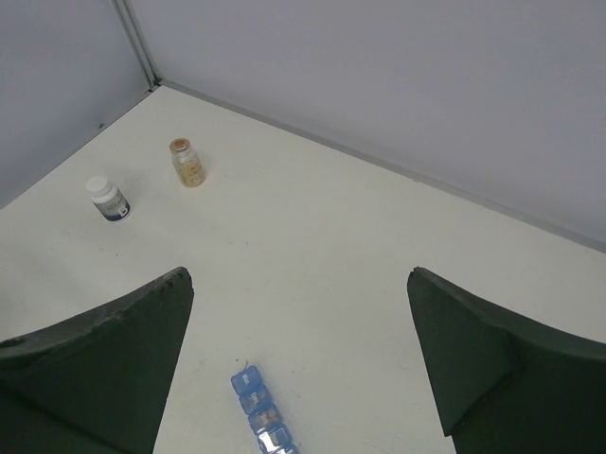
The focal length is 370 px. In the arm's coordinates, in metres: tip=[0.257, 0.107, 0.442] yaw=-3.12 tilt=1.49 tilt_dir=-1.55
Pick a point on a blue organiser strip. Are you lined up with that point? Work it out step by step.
Blue organiser strip: pixel (275, 439)
Going straight down, the gripper lands at: (314, 422)
Offset right in the picture ≈ -0.051 m
Offset up in the picture ≈ -0.023 m
Picture right, in the arm's axes = (cos(yaw), sin(yaw)) = (cos(-3.12), sin(-3.12)) = (-1.000, -0.022)
Picture up, in the arm's axes = (-sin(yaw), cos(yaw)) = (0.022, -1.000)
Move = offset right × picture right + offset up × picture up = -0.051 × (-1.000, -0.022) + (-0.023) × (0.022, -1.000) = (0.050, 0.024) m
New position = tip + move = (0.257, 0.107) + (0.050, 0.024) = (0.307, 0.131) m
Length of the move = √(0.050² + 0.024²) = 0.055 m
Lined up (within 0.02 m)? 0.055 ≥ 0.02, so no
